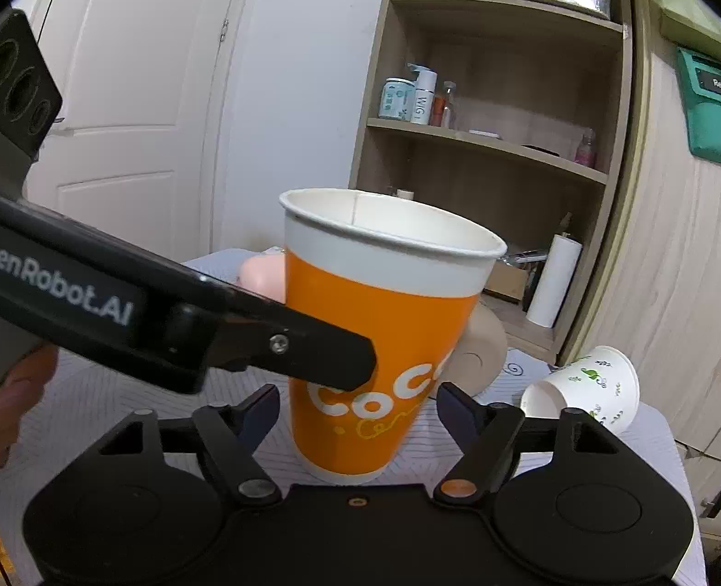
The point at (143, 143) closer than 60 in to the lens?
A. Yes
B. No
A

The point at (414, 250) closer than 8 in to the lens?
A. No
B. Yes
B

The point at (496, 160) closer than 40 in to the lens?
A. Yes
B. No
A

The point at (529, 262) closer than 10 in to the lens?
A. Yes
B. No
B

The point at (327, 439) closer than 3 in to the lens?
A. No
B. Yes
A

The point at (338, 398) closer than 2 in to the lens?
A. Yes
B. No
B

